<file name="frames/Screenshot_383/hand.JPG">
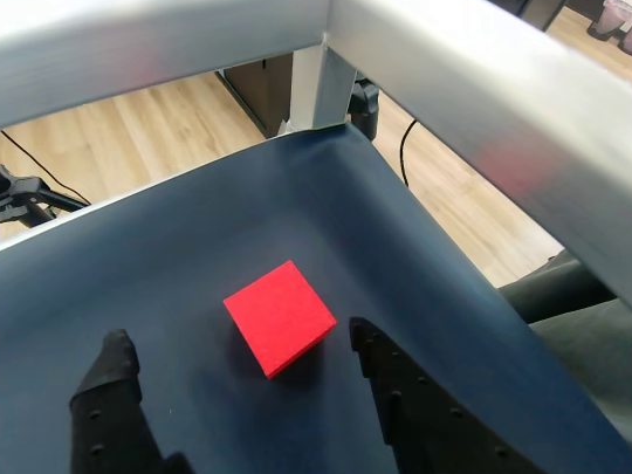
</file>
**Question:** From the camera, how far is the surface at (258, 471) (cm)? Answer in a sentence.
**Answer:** Its depth is about 13.1 cm.

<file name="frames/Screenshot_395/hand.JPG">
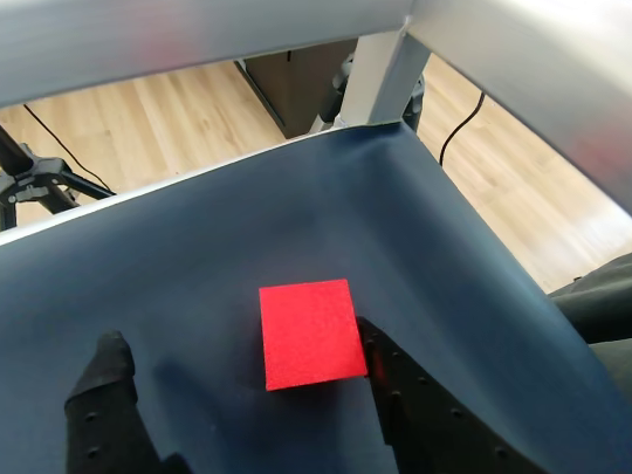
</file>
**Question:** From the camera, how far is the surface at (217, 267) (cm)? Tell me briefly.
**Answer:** Roughly 15.0 cm.

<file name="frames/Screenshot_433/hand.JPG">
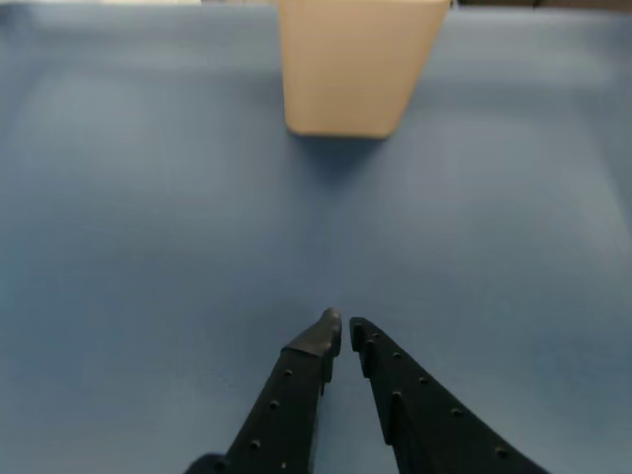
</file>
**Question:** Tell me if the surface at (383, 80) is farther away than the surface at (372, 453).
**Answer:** Yes

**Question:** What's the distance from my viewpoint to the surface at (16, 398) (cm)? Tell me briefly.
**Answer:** About 15.7 cm from the camera.

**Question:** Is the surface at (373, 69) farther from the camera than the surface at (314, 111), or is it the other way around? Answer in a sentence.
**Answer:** The surface at (314, 111) is farther.

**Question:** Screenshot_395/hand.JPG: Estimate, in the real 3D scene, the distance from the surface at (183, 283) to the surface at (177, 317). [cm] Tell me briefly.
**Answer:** roughly 1.7 cm

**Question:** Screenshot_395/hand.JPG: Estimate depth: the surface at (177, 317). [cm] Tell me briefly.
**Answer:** 13.6 cm from the camera.

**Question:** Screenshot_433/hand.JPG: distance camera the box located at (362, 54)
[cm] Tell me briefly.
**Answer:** Estimated at 18.2 cm.

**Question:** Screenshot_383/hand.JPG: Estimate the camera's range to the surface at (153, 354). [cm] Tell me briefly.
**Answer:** 14.9 cm or so.

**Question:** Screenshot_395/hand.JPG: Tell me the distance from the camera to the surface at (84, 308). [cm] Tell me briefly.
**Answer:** Around 13.2 cm.

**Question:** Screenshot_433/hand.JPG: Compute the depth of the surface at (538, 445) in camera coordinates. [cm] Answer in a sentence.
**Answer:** It's roughly 16.1 cm from the lens.

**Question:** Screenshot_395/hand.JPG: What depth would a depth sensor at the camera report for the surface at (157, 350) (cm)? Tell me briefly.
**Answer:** 12.8 cm or so.

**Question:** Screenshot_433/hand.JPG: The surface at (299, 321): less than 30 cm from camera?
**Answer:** Yes

